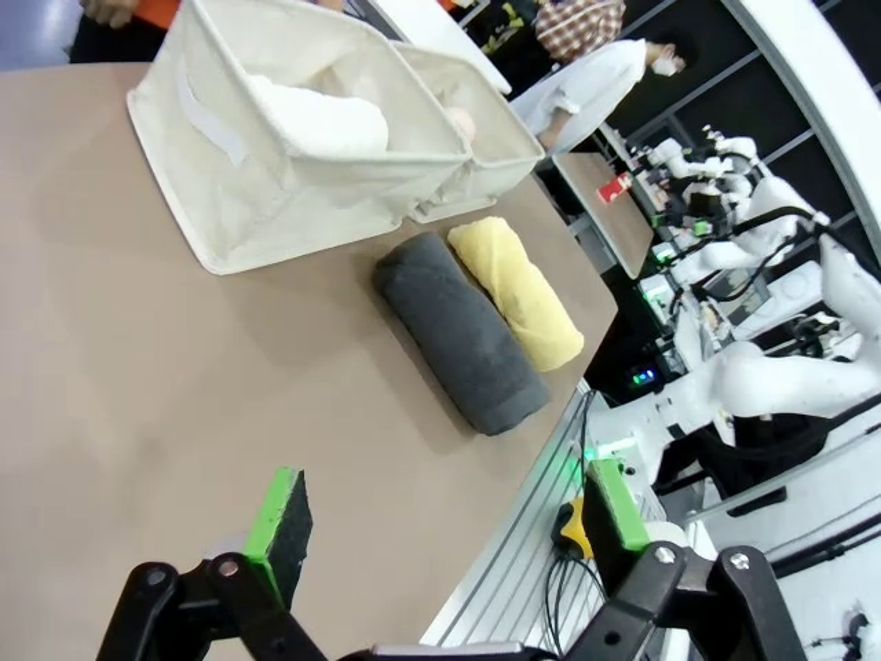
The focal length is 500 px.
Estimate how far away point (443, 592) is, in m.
0.38
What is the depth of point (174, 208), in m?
0.36
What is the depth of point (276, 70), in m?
0.47
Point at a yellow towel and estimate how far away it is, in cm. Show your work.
Location: (487, 247)
Opposite edges: (473, 224), (565, 362)
Size in pixels = sqrt((565 - 473)^2 + (362 - 224)^2) = 166 px
Physical size ≈ 21.3 cm
Depth = focal length * physical size / size in pixels = 500 * 21.3 / 166 = 64.2 cm
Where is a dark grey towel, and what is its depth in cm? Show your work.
Location: (470, 347)
Opposite edges: (400, 245), (519, 422)
Size in pixels = sqrt((519 - 400)^2 + (422 - 245)^2) = 213 px
Physical size ≈ 20.4 cm
Depth = focal length * physical size / size in pixels = 500 * 20.4 / 213 = 47.9 cm
